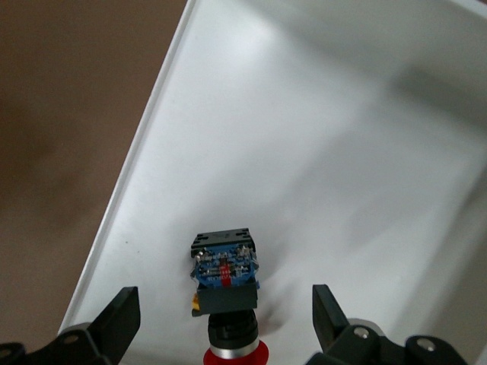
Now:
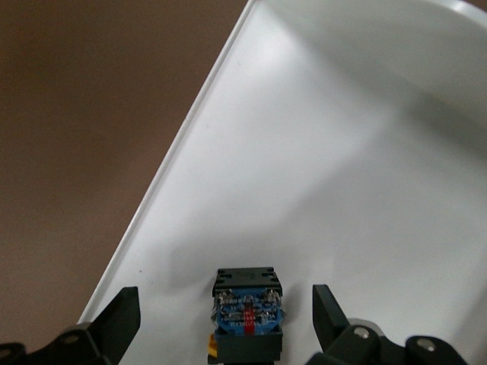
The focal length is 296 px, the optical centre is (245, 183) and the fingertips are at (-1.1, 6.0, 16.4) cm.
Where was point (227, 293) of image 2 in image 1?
[203, 251]
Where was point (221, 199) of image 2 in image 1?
[195, 169]
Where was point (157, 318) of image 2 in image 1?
[146, 282]
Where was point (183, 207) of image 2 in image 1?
[160, 180]
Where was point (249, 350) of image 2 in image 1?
[228, 300]
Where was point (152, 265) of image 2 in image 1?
[137, 236]
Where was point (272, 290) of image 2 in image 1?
[244, 245]
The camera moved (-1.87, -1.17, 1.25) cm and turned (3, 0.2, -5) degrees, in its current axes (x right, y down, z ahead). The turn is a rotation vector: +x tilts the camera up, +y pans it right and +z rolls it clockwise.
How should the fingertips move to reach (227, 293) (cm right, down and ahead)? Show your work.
Same point in image 1: (203, 251)
Lens distortion: small
Corrected for the turn = (203, 251) rotated by (-3, -0.2, 5) degrees = (195, 264)
Parallax in x = 195 − 227 = -32 px
Pixels from centre = 195 − 245 = -50 px
Depth = (focal length × move right − pixels from centre × move ahead) / parallax = (296 × (-1.87) − (-50) × 1.25) / (-32) = (-553.52 − (-62.5)) / (-32) = -491.02 / (-32) = 15.3 cm
Right of the camera = (x − centre x) × depth / focal length = (227 − 245) × 15.3 / 296 = -0.9 cm
Down from the camera = (y − centre y) × depth / focal length = (293 − 183) × 15.3 / 296 = 5.7 cm
From the fingertips = (right, down, depth) − fingertips = (-0.9, 5.7, 15.3) − (-1.1, 6.0, 16.4) = (0.2, -0.3, -1.1) cm
Between the fingers? yes
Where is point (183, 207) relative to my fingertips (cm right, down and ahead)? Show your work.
Same point in image 1: (160, 180)
Lens distortion: small
Corrected for the turn = (160, 180) rotated by (-3, -0.2, 5) degrees = (159, 188)
Parallax in x = 159 − 183 = -24 px
Pixels from centre = 159 − 245 = -86 px
Depth = (focal length × move right − pixels from centre × move ahead) / parallax = (296 × (-1.87) − (-86) × 1.25) / (-24) = (-553.52 − (-107.5)) / (-24) = -446.02 / (-24) = 18.6 cm
Right of the camera = (x − centre x) × depth / focal length = (183 − 245) × 18.6 / 296 = -3.9 cm
Down from the camera = (y − centre y) × depth / focal length = (207 − 183) × 18.6 / 296 = 1.5 cm
From the fingertips = (right, down, depth) − fingertips = (-3.9, 1.5, 18.6) − (-1.1, 6.0, 16.4) = (-2.8, -4.5, 2.2) cm
Between the fingers? no
